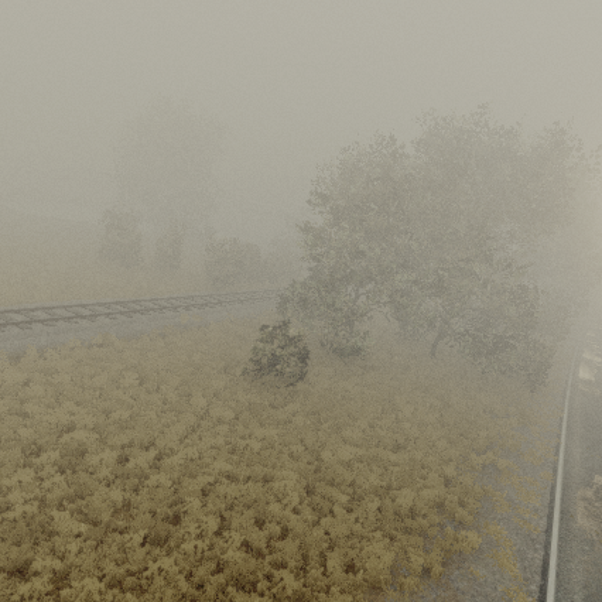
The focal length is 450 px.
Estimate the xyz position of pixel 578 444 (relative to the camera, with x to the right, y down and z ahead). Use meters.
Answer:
(13.62, 7.00, 20.18)

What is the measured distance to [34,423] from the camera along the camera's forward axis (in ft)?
46.4

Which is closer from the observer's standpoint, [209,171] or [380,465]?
[380,465]

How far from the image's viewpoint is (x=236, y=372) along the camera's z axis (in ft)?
67.5

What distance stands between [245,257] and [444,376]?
21018 millimetres

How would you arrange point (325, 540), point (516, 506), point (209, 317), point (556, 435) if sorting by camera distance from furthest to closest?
1. point (209, 317)
2. point (556, 435)
3. point (516, 506)
4. point (325, 540)

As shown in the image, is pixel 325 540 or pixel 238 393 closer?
pixel 325 540

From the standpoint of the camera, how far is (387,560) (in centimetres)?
1024

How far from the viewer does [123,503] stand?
38.2ft

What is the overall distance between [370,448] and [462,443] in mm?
4734

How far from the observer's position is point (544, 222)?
83.9ft

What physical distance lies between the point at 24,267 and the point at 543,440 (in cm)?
3258

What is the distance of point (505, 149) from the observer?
2514 cm

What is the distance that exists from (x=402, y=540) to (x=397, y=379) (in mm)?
14071

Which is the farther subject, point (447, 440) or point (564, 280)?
point (564, 280)

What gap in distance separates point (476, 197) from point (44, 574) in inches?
997

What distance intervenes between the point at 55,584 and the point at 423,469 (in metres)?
11.2

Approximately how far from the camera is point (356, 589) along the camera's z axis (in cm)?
987

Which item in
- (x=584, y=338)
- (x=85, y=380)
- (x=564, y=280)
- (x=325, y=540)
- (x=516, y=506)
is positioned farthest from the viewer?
(x=584, y=338)

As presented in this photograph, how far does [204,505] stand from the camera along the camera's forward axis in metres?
12.0

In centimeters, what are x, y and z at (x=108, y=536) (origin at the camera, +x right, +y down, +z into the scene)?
(-439, 542, 1028)

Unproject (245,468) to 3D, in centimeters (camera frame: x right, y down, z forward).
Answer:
(-168, 515, 1354)
